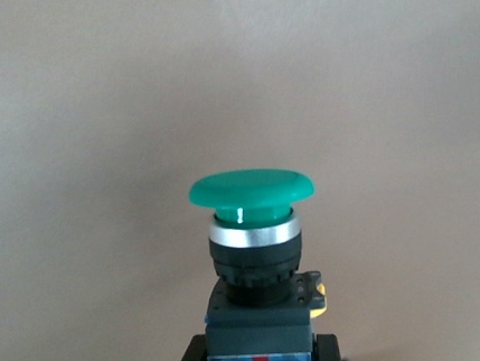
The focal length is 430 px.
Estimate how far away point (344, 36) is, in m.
0.29
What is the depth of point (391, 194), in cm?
34.1
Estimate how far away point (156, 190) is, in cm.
32.1
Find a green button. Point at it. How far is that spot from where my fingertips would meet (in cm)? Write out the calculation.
Where the fingertips would meet: at (263, 357), depth ~ 16.4 cm
Green button: at (248, 197), depth ~ 12.9 cm
Forward = object depth - fingertip depth = 12.9 - 16.4 = -3.5 cm
Right of the fingertips ~ -0.2 cm
Down from the fingertips ~ -6.0 cm
Straight-line distance = sqrt(forward**2 + right**2 + down**2) = sqrt((-3.5)**2 + (-0.2)**2 + (-6.0)**2) = 6.9 cm
